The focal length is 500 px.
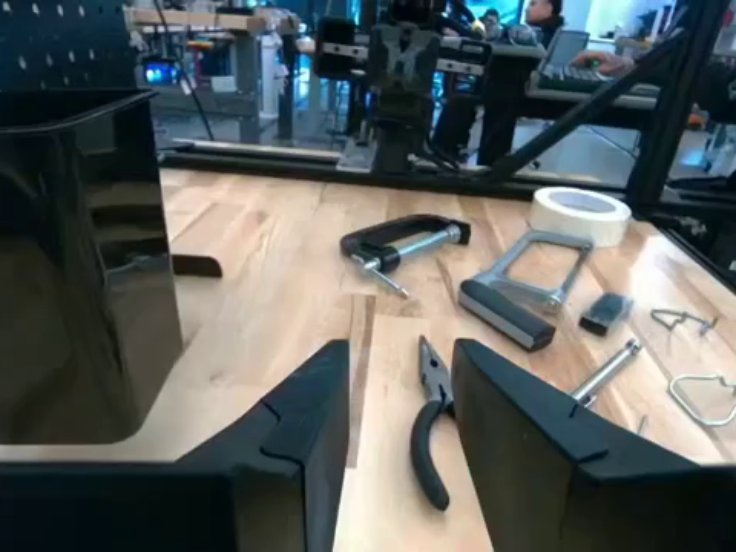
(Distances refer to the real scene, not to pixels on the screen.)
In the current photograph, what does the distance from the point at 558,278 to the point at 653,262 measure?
5.67 inches

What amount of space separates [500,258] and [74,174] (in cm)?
44.1

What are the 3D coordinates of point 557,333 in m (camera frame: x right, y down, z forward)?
(0.159, 0.048, 0.418)

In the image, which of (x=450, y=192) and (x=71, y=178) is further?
(x=450, y=192)

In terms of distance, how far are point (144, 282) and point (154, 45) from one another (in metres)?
2.33

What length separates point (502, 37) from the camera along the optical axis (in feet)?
3.80

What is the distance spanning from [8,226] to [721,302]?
57.6cm

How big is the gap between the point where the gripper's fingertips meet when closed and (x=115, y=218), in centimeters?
13.2

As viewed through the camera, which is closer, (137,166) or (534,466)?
(534,466)

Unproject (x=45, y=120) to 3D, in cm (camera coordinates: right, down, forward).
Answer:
(-14.2, -6.8, 21.5)

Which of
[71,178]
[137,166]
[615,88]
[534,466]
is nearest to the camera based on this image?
[534,466]

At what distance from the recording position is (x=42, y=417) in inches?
8.11

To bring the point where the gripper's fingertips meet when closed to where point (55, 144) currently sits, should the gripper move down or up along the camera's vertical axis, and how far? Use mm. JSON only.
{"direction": "up", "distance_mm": 59}

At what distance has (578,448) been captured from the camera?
6.1 centimetres

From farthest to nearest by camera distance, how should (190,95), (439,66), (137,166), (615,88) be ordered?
(190,95) > (615,88) > (439,66) > (137,166)

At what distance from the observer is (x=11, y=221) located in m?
0.15

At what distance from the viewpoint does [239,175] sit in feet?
2.42

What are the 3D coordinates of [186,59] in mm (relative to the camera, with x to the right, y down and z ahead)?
(-787, -940, 2139)

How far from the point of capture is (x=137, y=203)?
20.1cm

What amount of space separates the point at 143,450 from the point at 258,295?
184mm

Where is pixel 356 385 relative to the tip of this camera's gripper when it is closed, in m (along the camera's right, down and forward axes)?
(-0.017, 0.055, 0.229)

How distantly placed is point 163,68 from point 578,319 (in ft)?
7.30

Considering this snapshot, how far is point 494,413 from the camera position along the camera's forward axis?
0.266 feet

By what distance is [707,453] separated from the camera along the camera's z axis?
308 millimetres

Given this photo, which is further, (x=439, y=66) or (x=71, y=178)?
(x=439, y=66)

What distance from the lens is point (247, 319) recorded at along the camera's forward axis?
399mm

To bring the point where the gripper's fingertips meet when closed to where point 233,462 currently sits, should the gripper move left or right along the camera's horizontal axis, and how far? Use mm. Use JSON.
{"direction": "left", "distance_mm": 24}
